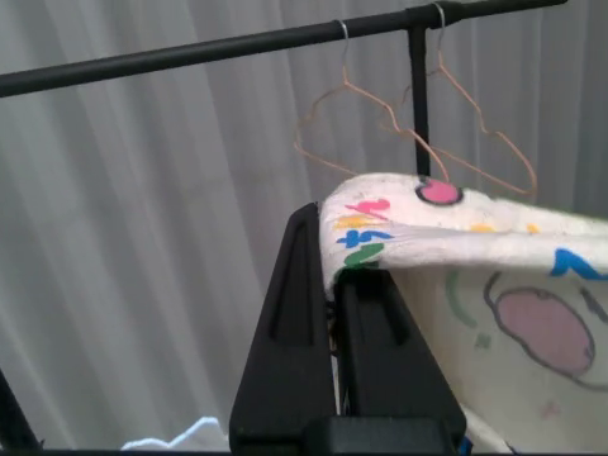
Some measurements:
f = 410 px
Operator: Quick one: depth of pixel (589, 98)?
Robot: 58.6 in.
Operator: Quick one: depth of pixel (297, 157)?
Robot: 48.0 in.
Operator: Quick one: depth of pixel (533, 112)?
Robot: 56.1 in.
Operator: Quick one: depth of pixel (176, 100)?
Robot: 42.4 in.
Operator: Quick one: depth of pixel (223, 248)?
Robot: 48.4 in.
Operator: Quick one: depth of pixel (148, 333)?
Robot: 48.6 in.
